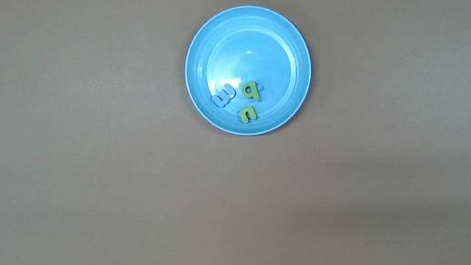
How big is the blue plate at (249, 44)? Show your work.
True size ≈ 19.9 cm
Edge pixels: (248, 5), (248, 134)
Apparent size = 134 − 5 = 129 px
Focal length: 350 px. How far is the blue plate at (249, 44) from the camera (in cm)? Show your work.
Depth = focal length × true size / apparent size = 350 × 19.9 / 129 = 54.0 cm
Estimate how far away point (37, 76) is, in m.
0.596
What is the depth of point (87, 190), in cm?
62.2
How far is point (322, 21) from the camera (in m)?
0.557
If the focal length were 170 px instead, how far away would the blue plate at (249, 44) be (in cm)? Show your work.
Depth = focal length × true size / apparent size = 170 × 19.9 / 129 = 26.2 cm
